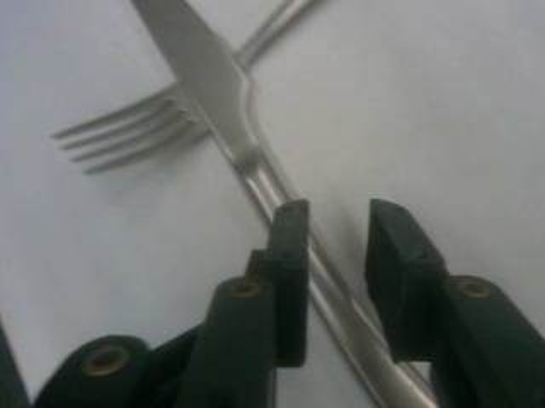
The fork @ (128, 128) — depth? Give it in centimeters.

14.3 cm

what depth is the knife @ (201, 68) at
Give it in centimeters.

14.2 cm

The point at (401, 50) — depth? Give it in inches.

5.2 in

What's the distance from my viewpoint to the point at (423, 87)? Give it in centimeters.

12.8 cm

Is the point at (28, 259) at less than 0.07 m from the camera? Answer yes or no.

No

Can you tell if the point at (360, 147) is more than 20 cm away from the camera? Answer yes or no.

No

